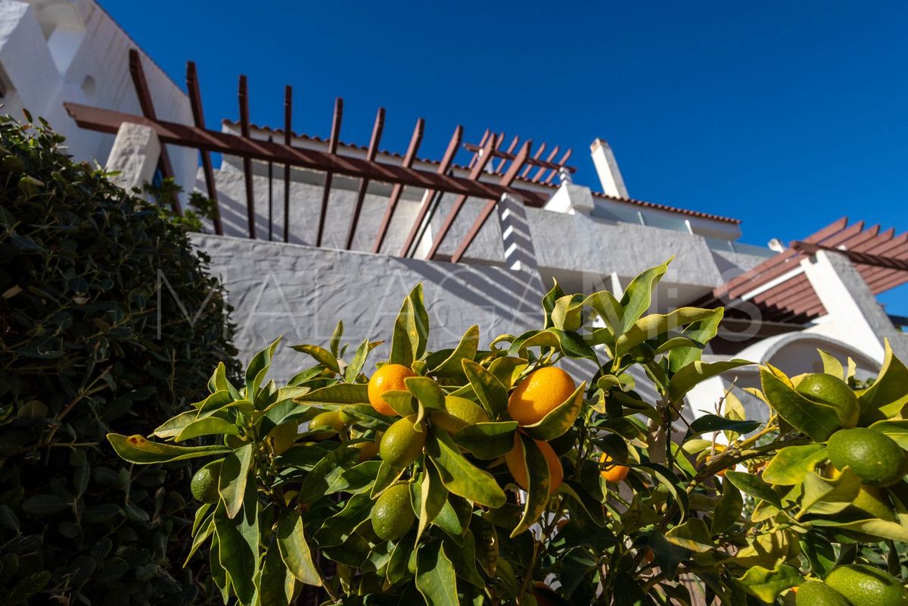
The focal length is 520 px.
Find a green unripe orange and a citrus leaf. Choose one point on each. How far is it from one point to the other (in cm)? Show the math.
Green unripe orange: at (831, 396), depth ≈ 29.2 cm
Citrus leaf: at (157, 450), depth ≈ 31.4 cm
Offset across the image ≈ 39.6 cm
Depth offset = 31.4 − 29.2 = 2.2 cm
Straight-line distance = √(offset across the image² + depth offset²) = √(39.6² + 2.2²) = 39.7 cm
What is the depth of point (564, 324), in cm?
34.6
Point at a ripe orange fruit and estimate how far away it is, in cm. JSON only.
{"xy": [539, 395], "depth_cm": 30.0}
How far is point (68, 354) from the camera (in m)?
0.432
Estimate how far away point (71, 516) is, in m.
0.403
